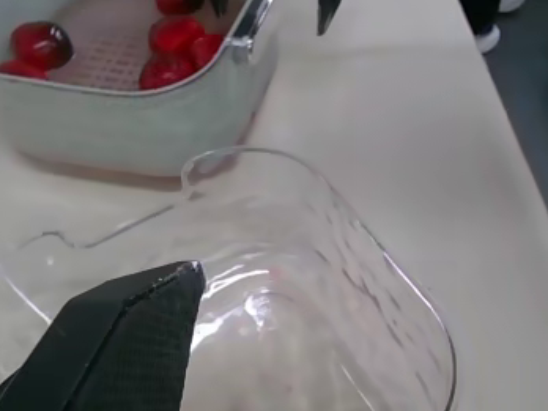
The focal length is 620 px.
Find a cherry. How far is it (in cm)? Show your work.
Pixel: (43, 46)
Opposite edges: (12, 51), (69, 39)
Size in the image = sqrt((69 - 12)^2 + (51 - 39)^2) = 58 px
Physical size: about 3.1 cm
Distance = focal length * physical size / size in the image = 620 * 3.1 / 58 = 33.1 cm
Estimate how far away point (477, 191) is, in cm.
34.7
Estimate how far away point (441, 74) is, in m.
0.409
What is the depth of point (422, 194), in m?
0.345
